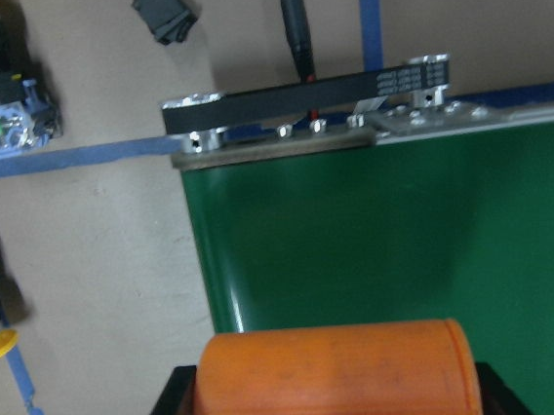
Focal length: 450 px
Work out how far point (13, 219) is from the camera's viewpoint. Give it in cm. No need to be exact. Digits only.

26

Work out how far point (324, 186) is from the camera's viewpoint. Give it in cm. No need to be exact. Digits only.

18

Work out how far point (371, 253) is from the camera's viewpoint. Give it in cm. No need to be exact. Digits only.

19

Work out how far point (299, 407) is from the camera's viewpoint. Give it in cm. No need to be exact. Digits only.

13

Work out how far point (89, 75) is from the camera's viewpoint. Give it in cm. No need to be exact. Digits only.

24

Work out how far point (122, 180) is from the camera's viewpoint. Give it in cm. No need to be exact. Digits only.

25

